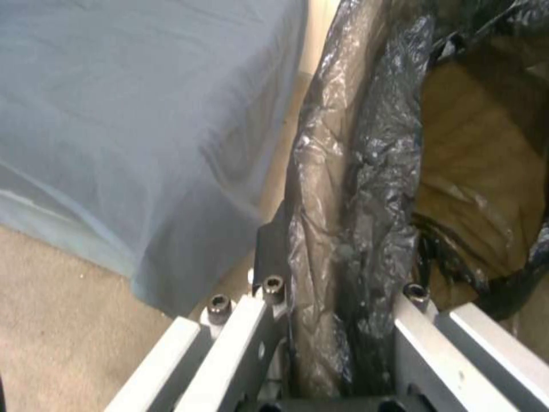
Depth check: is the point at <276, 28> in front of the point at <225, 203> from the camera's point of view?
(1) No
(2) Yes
1
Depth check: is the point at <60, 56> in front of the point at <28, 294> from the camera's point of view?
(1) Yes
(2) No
1
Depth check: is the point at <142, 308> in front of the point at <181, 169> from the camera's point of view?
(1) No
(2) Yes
1
